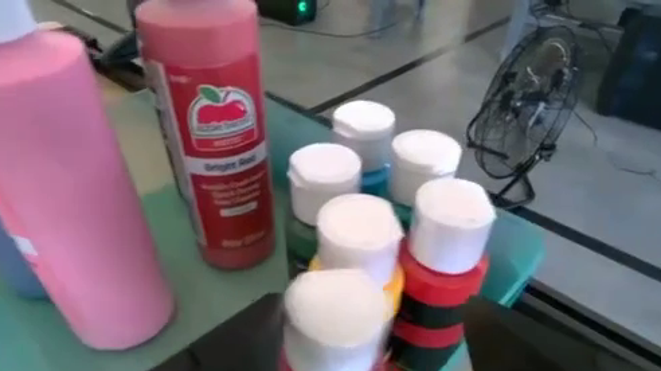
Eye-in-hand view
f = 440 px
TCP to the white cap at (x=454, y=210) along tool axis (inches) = 1.5
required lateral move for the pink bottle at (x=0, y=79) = left
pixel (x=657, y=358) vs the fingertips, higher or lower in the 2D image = lower
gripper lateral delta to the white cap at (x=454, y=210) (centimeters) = right: 2.7
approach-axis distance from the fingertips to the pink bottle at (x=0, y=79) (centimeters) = 3.6
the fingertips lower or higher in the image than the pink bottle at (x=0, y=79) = lower
